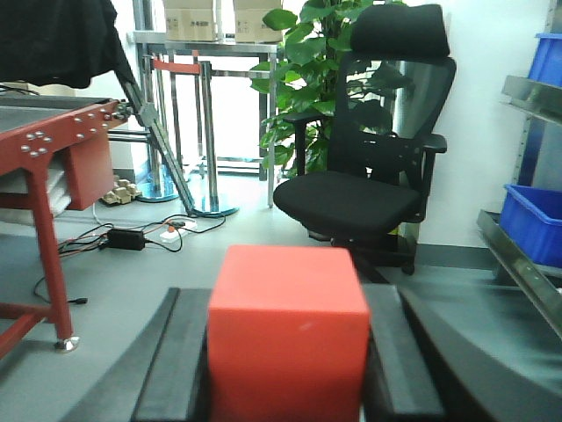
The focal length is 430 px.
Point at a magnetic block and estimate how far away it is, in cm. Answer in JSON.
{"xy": [287, 331], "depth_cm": 8.1}
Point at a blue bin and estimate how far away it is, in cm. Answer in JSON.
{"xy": [531, 213], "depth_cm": 154.8}
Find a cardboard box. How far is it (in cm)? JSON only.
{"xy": [252, 28], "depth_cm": 235.9}
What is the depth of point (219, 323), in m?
0.081
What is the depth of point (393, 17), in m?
1.675
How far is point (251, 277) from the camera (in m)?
0.088
